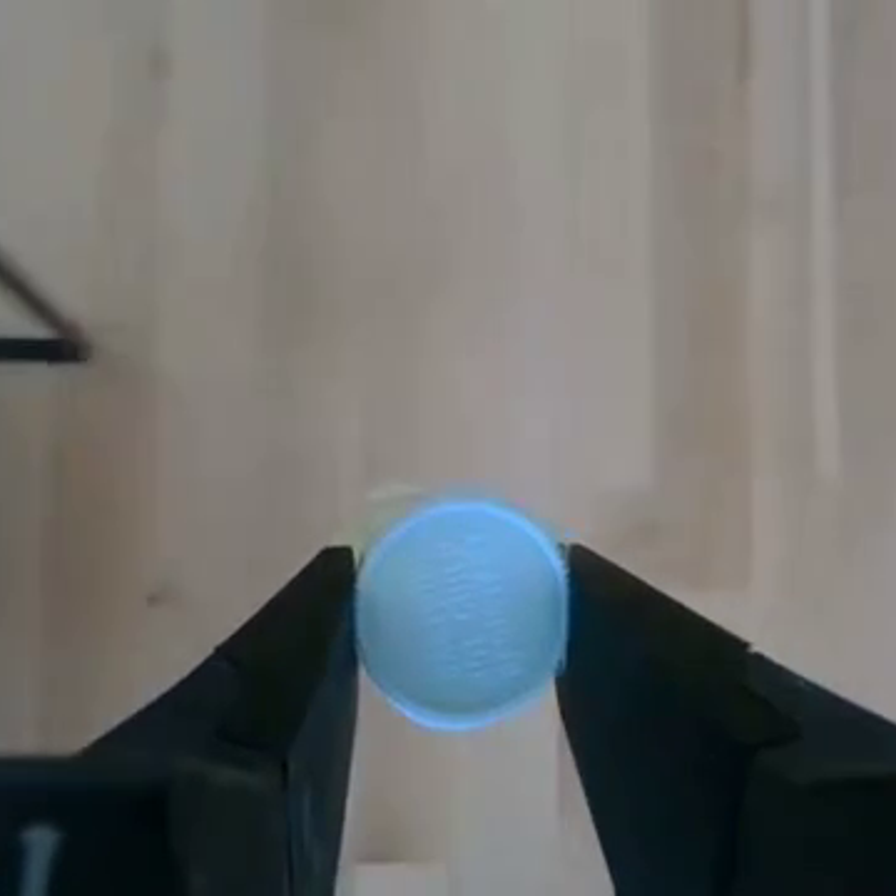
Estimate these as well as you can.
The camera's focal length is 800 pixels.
Quick check: width of the small bottle? Use millimetres. Reply in plain English.
=> For the small bottle, the width is 24 mm.
